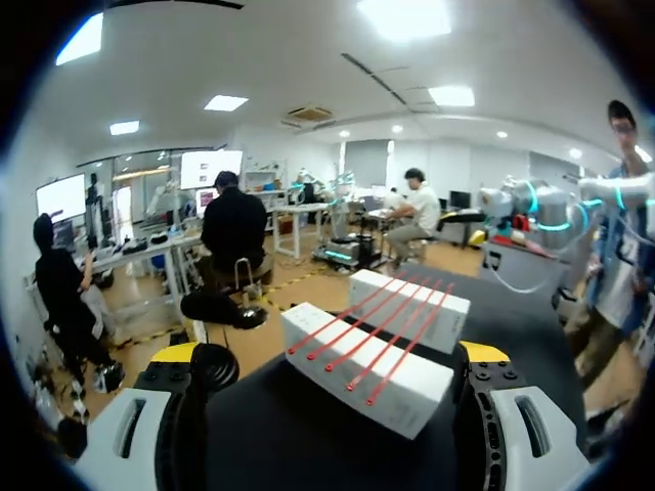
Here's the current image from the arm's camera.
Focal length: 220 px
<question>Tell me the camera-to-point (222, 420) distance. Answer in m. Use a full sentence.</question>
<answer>In camera coordinates, point (222, 420) has a depth of 0.22m.</answer>
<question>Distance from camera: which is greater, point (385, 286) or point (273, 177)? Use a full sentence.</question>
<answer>Between point (385, 286) and point (273, 177), the object deeper in the scene is point (273, 177).</answer>
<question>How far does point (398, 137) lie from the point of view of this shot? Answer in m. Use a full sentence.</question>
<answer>The depth of point (398, 137) is 4.80m.</answer>
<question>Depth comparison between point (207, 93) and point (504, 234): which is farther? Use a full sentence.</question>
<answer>From the camera's viewpoint, the farther of point (207, 93) and point (504, 234) is point (207, 93).</answer>
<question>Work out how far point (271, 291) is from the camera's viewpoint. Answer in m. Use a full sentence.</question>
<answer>The estimated depth of point (271, 291) from the camera is 2.30m.</answer>
